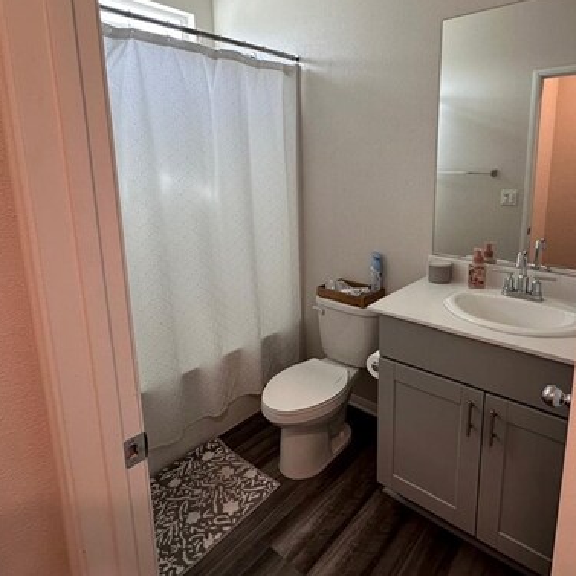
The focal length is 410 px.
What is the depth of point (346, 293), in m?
2.002
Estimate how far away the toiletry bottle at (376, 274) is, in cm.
207.2
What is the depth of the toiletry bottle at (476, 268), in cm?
173.7
